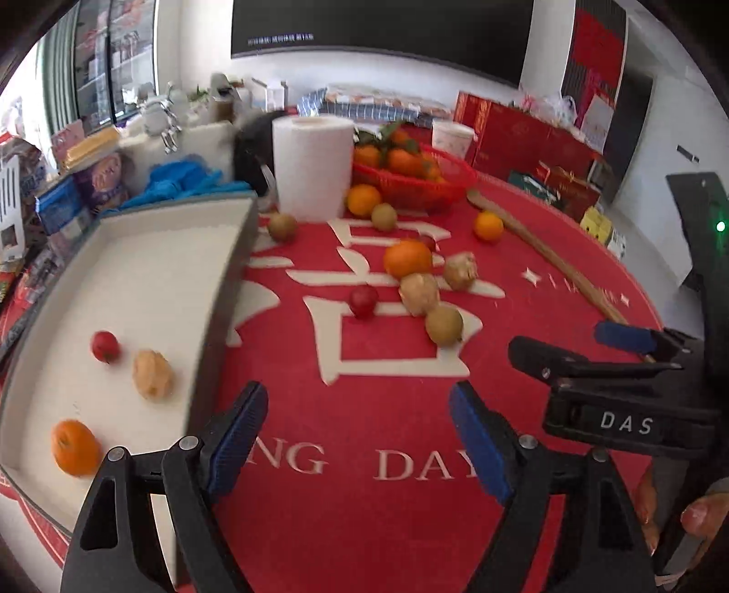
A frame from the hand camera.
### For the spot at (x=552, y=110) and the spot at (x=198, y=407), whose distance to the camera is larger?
spot at (x=552, y=110)

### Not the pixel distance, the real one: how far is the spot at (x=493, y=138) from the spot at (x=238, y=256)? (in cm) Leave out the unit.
145.3

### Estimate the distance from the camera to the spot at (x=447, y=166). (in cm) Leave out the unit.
33.7

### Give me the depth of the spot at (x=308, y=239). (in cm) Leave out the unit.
24.8

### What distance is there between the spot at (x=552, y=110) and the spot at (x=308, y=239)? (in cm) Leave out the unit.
170.8

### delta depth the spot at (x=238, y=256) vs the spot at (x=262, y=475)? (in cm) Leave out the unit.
7.1

